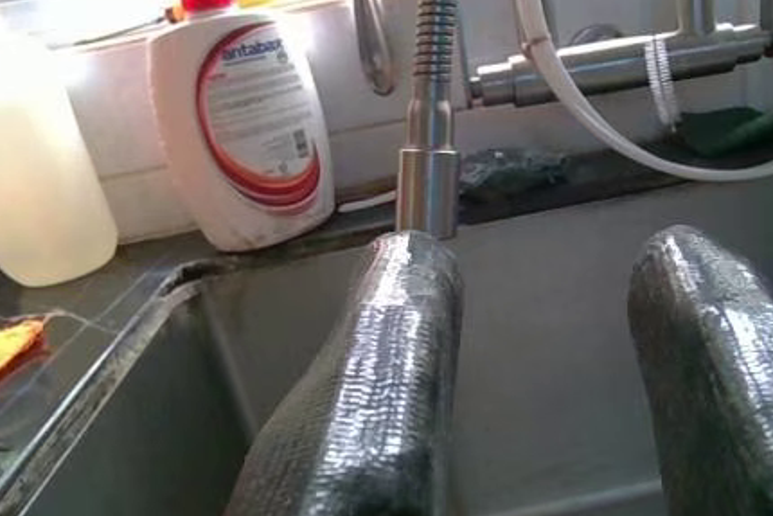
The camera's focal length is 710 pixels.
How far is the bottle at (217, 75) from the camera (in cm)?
39.7
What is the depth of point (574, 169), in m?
0.44
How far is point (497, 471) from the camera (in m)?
0.49
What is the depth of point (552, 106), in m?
0.44
